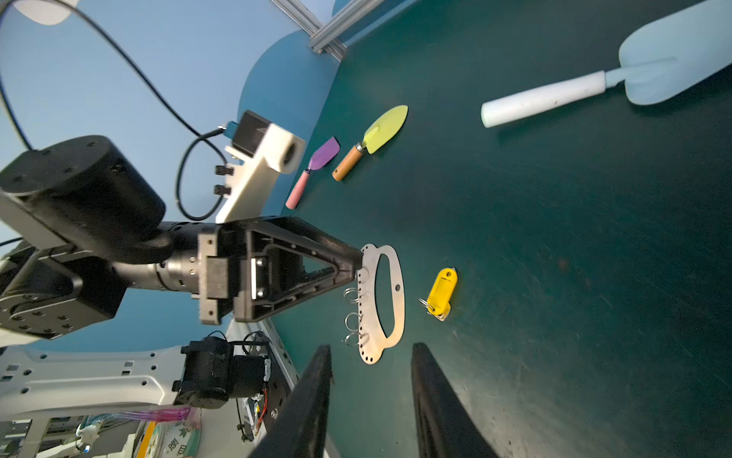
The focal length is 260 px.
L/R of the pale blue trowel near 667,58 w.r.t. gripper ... right
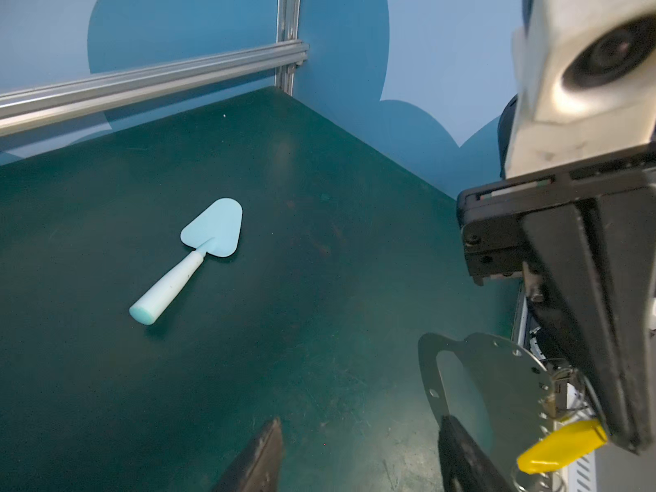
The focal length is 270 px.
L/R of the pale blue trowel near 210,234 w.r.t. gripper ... left
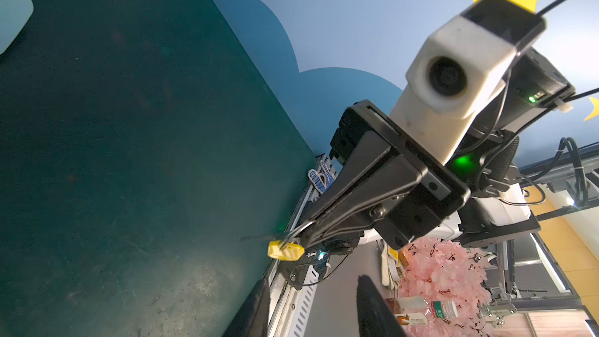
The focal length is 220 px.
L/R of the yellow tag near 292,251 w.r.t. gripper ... left
